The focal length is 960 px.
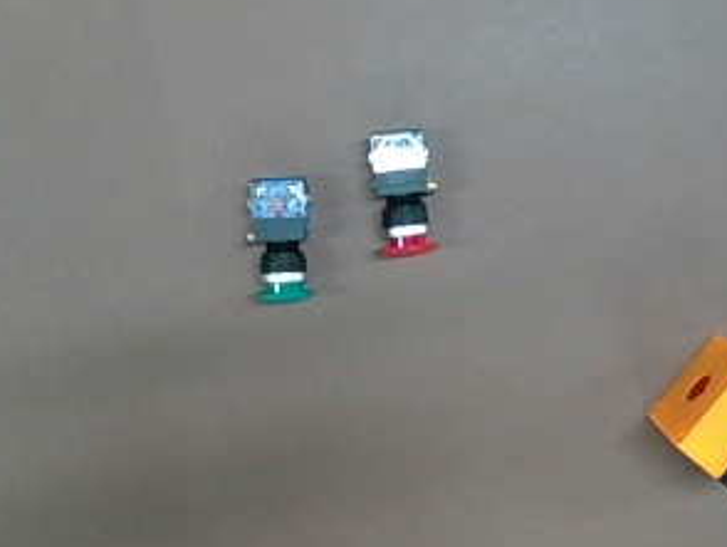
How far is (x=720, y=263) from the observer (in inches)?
24.47

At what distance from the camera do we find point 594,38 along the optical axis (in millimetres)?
607

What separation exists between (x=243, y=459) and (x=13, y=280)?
19.4 centimetres

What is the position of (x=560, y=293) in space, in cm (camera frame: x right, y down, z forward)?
(13.1, 1.3, 63.0)

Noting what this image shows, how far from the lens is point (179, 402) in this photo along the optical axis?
2.146ft

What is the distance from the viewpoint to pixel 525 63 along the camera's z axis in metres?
0.612

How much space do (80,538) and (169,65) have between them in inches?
12.93

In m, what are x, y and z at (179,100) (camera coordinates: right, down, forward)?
(-0.119, -0.112, 0.627)

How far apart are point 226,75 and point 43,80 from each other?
119mm

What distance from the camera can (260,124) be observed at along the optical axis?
2.054 ft

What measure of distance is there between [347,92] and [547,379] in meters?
0.231

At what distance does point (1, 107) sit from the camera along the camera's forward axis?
63.4 centimetres

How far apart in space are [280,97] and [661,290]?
0.280 metres

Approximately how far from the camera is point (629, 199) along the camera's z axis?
619mm

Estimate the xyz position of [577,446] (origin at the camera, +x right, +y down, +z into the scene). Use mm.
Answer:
(146, 118, 643)

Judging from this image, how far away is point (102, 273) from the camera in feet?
2.116

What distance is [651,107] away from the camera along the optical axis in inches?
24.04

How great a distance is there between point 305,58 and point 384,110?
61 mm
